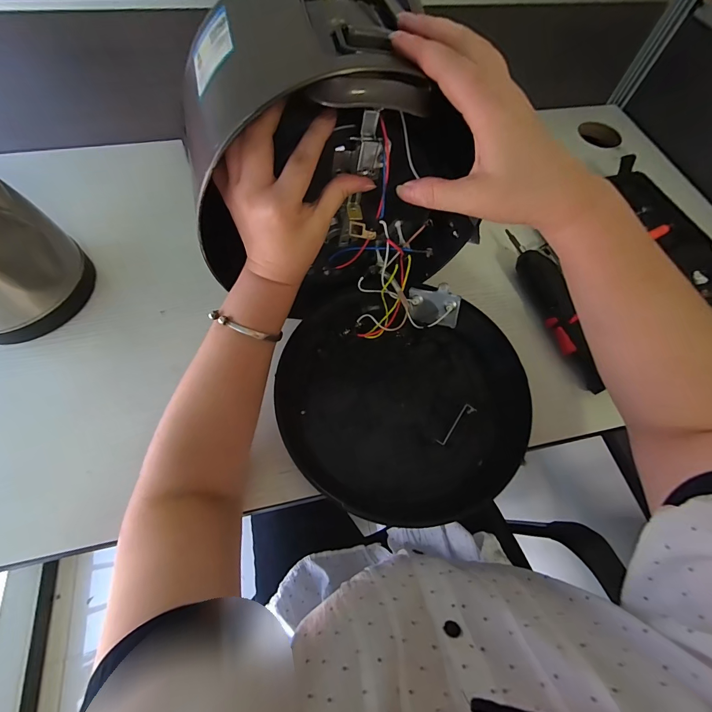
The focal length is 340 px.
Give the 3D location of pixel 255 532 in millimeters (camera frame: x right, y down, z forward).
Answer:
(-169, 298, 574)

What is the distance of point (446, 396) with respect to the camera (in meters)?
0.377

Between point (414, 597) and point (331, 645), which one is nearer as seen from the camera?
point (331, 645)

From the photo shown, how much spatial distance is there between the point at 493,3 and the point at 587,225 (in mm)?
534

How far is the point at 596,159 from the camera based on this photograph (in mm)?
599

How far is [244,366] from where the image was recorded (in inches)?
10.95

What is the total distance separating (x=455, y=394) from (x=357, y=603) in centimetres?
21.7

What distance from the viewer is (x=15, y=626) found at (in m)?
0.802

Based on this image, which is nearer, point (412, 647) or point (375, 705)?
point (375, 705)

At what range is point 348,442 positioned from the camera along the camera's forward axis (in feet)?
1.149

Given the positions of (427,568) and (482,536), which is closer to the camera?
(427,568)

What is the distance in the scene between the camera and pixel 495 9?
20.18 inches

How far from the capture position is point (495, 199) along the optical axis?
21.3 cm

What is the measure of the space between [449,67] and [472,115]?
0.028 metres

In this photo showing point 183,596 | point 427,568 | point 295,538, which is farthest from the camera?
point 295,538

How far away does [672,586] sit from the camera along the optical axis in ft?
0.730

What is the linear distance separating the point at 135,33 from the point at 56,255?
0.394 m

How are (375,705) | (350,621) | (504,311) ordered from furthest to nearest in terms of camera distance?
1. (504,311)
2. (350,621)
3. (375,705)

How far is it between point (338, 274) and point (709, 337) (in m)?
0.317

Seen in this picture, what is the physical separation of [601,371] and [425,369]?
16.5 centimetres

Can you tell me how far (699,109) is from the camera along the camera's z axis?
0.564 metres

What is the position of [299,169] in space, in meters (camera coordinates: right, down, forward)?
(-0.039, -0.129, 0.235)

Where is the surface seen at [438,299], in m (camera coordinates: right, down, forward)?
(0.098, -0.066, 0.401)
